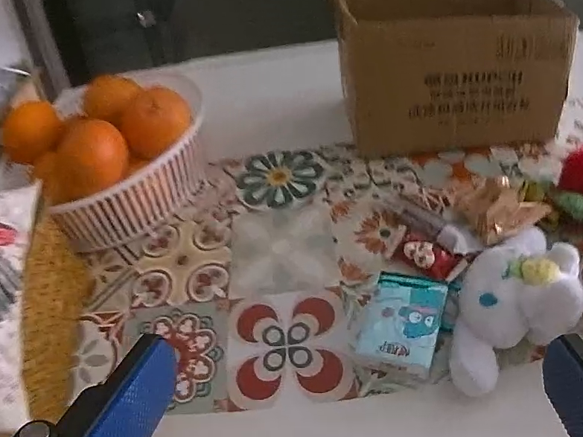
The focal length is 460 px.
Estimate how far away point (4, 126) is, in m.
0.392
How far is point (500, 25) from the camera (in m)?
0.385
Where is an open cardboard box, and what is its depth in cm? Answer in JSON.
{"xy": [455, 64], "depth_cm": 40.9}
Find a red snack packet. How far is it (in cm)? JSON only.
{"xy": [424, 257], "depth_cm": 36.2}
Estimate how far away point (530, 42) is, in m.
0.400
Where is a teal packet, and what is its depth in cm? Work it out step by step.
Pixel: (402, 321)
Endpoints: (360, 314), (438, 332)
Span in pixels = √((438 − 360)² + (332 − 314)²) = 80 px
Actual span ≈ 5.6 cm
Depth = focal length × actual span / span in pixels = 460 × 5.6 / 80 = 32.2 cm
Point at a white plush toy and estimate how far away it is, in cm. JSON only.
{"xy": [513, 307], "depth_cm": 28.9}
